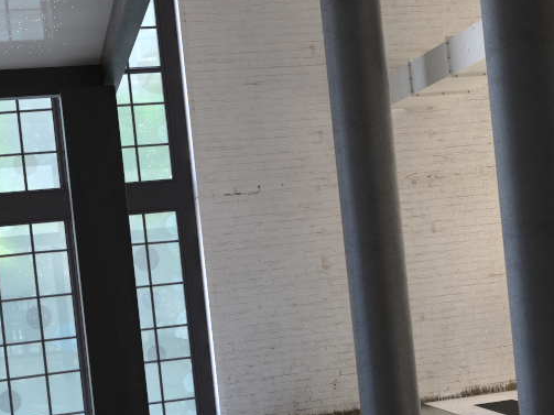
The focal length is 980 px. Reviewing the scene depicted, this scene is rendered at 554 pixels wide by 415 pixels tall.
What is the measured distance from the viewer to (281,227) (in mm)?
9631

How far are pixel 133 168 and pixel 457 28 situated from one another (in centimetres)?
362

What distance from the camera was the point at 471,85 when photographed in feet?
29.3

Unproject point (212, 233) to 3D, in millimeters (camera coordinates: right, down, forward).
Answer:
(-630, 259, 9468)

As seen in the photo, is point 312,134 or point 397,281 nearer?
point 397,281

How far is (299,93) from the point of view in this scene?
977cm

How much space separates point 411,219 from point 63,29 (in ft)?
25.2

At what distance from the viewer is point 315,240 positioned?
9706mm

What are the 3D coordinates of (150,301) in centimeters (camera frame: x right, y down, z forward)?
(-125, 93, 961)

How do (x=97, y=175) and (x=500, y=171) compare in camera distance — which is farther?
(x=500, y=171)

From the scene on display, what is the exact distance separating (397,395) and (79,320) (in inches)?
126

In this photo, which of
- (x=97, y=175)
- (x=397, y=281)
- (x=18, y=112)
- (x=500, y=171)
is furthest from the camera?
(x=18, y=112)

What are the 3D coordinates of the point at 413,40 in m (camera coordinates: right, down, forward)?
(1.39, -1.69, 10.09)

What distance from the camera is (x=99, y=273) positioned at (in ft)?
9.31

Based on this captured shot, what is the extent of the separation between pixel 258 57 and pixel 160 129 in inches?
47.0

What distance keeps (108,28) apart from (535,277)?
3.51 m

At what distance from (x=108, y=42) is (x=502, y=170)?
344 cm

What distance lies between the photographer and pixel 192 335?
379 inches

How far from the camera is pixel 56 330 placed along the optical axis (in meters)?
9.38

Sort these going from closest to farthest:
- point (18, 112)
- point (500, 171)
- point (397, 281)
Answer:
1. point (500, 171)
2. point (397, 281)
3. point (18, 112)

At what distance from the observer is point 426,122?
33.0 ft

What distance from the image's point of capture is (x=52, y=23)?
8.14 ft
